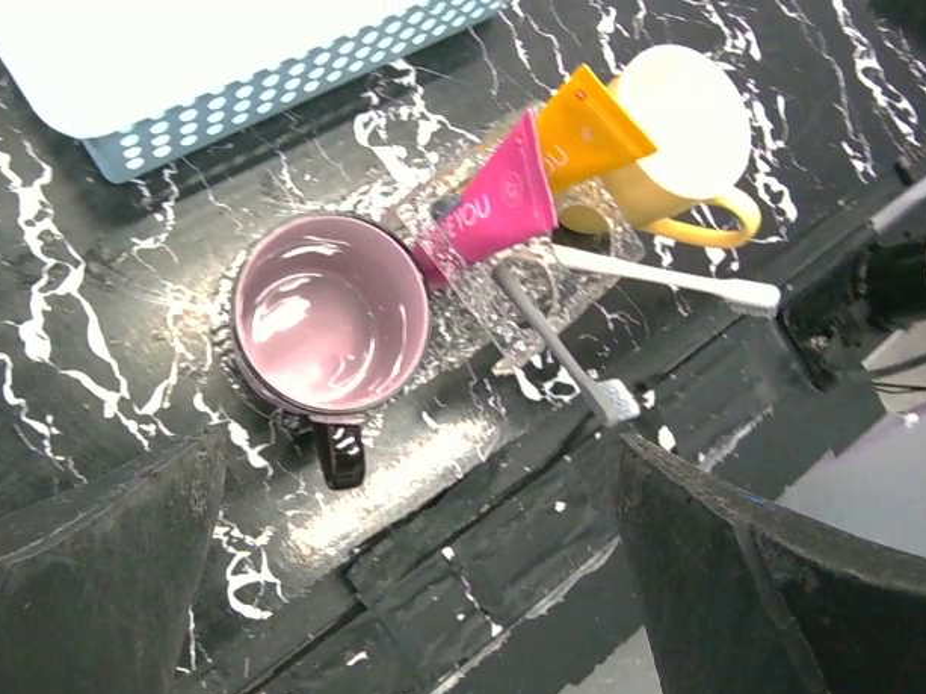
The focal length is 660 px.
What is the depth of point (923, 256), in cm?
43.7
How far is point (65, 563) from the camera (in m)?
0.09
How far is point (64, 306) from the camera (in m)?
0.33
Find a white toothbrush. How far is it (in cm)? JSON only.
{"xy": [750, 295], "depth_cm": 28.9}
